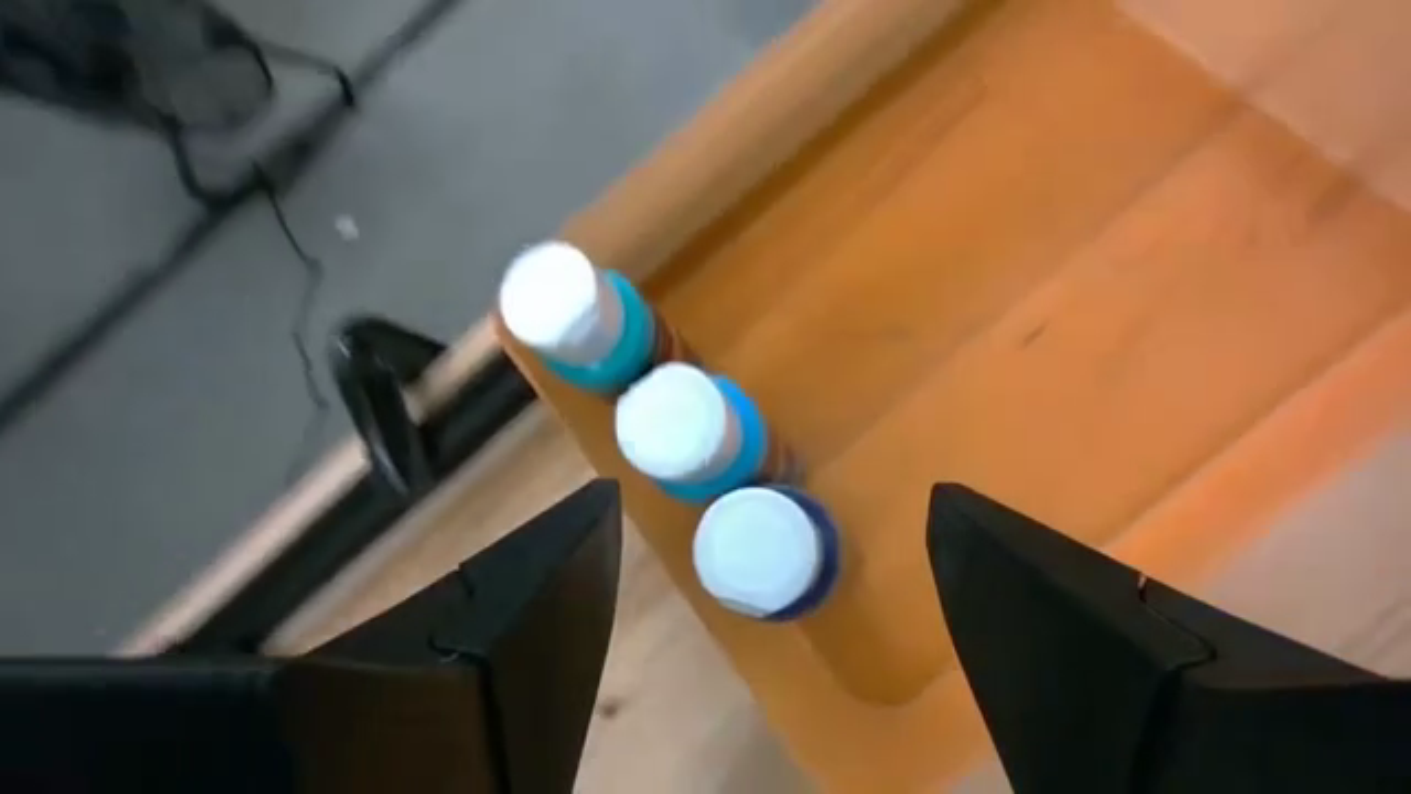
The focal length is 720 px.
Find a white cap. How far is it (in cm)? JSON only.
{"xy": [757, 532], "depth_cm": 15.1}
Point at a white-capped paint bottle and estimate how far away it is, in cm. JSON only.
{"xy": [576, 312], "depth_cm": 17.5}
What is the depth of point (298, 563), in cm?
28.1
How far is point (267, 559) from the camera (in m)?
0.285
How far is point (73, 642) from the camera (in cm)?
143.0
